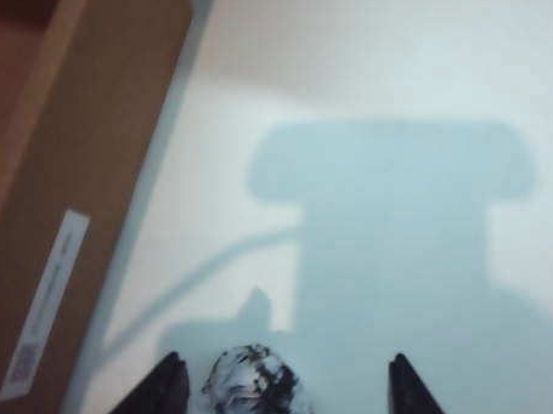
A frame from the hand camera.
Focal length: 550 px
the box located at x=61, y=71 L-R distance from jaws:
Left: 5.3 centimeters
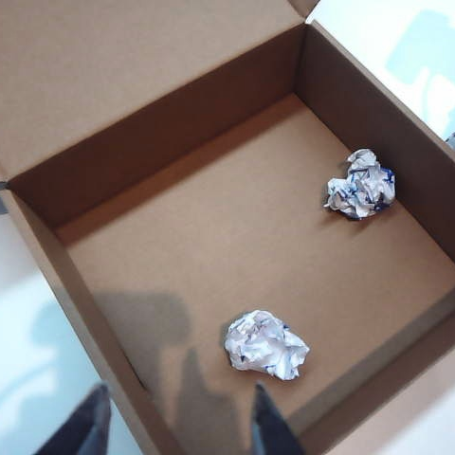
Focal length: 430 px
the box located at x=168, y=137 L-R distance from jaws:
Left: 2.7 centimeters
